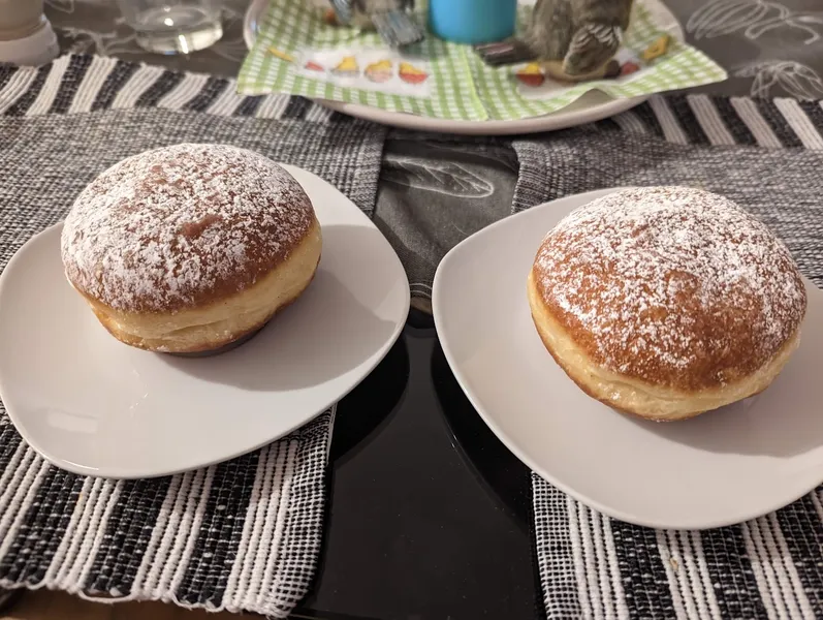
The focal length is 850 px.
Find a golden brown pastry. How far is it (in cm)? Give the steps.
Position in the image: (666, 301)
Edge pixels: (528, 282), (800, 321)
Apparent size = sqrt((800 - 528)^2 + (321 - 282)^2) = 275 px
Physical size ≈ 9.3 cm
Depth = focal length * physical size / apparent size = 850 * 9.3 / 275 = 28.7 cm
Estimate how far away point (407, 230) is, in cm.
38.9
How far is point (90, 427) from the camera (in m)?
0.295
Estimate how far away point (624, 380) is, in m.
0.285
